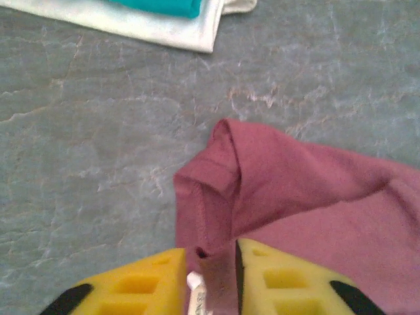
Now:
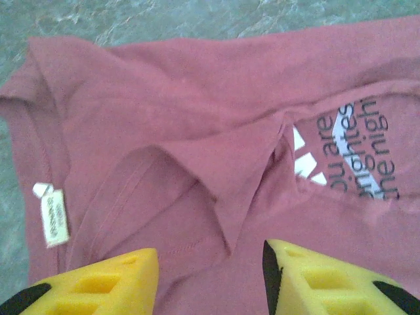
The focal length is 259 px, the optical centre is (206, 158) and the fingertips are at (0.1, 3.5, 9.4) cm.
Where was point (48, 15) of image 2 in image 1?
[244, 90]
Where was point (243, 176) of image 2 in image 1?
out of view
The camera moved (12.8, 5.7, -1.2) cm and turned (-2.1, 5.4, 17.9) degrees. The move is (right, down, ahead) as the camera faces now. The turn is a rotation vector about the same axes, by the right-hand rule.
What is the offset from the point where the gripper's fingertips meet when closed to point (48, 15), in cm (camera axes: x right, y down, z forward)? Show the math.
In image 1: (244, 90)
Lens distortion: small
Corrected for the turn = (244, 90) rotated by (2.1, -5.4, -17.9) degrees = (196, 76)
Shift in x = 196 - 48 = 148 px
Pixels from centre = 196 - 206 = -10 px
Depth = (focal length * move right - pixels from centre * move ahead) / shift = (259 * 12.8 - (-10) * (-1.2)) / 148 = (3315.2 - 12) / 148 = 3303.2 / 148 = 22.3 cm
Right of the camera ~ -13.7 cm
Down from the camera ~ -12.4 cm
Offset = (right, down, depth) - fingertips = (-13.7, -12.4, 22.3) - (0.1, 3.5, 9.4) = (-13.8, -15.9, 12.9) cm
If I closed now, would that point be between the fingertips? no
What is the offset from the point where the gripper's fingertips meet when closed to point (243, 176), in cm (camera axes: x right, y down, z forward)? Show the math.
In image 1: out of view, so can't triangulate
Depth by eye ~ 19.8 cm
Right of the camera = (x - centre x) * depth / focal length = (243 - 206) * 19.8 / 259 = 2.8 cm
Down from the camera = (y - centre y) * depth / focal length = (176 - 158) * 19.8 / 259 = 1.4 cm
Offset = (right, down, depth) - fingertips = (2.8, 1.4, 19.8) - (0.1, 3.5, 9.4) = (2.7, -2.1, 10.4) cm
If I closed now, would that point be between the fingertips? no
